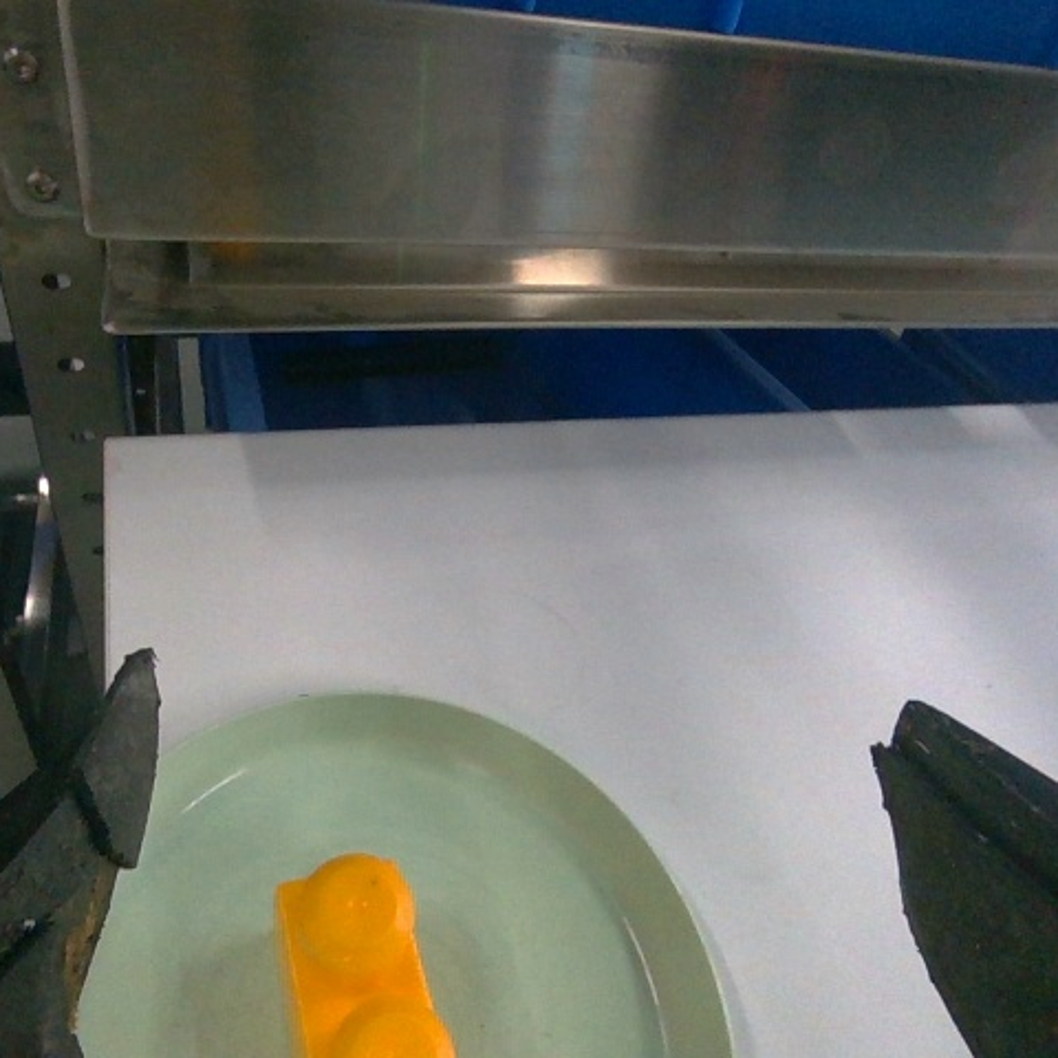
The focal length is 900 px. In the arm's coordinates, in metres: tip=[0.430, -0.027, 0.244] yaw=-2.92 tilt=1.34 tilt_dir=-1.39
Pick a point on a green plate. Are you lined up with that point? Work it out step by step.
Green plate: at (558, 937)
Where the gripper would land if it went straight down: below the picture
Error right in the picture ≈ 0.047 m
Error up in the picture ≈ 0.051 m
Picture right, in the arm's axes = (cos(yaw), sin(yaw)) = (cos(-2.92), sin(-2.92)) = (-0.976, -0.220)
Picture up, in the arm's axes = (-sin(yaw), cos(yaw)) = (0.220, -0.976)
Move = error right × picture right + error up × picture up = 0.047 × (-0.976, -0.220) + 0.051 × (0.220, -0.976) = (-0.035, -0.060) m
Target = tip + move = (0.430, -0.027) + (-0.035, -0.060) = (0.395, -0.087) m
Distance to move = √((-0.035)² + (-0.060)²) = 0.069 m
Lined up (within 0.02 m)? 0.069 ≥ 0.02, so no
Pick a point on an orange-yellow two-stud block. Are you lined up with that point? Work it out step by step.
Orange-yellow two-stud block: at (358, 990)
Where the gripper would land if it went straight down: below the picture
Error right in the picture ≈ -0.012 m
Error up in the picture ≈ 0.016 m
Picture right, in the arm's axes = (cos(yaw), sin(yaw)) = (cos(-2.92), sin(-2.92)) = (-0.976, -0.220)
Picture up, in the arm's axes = (-sin(yaw), cos(yaw)) = (0.220, -0.976)
Move = error right × picture right + error up × picture up = -0.012 × (-0.976, -0.220) + 0.016 × (0.220, -0.976) = (0.015, -0.013) m
Target = tip + move = (0.430, -0.027) + (0.015, -0.013) = (0.445, -0.040) m
Distance to move = √(0.015² + (-0.013)²) = 0.01985 m
Lined up (within 0.02 m)? 0.01985 < 0.02, so yes
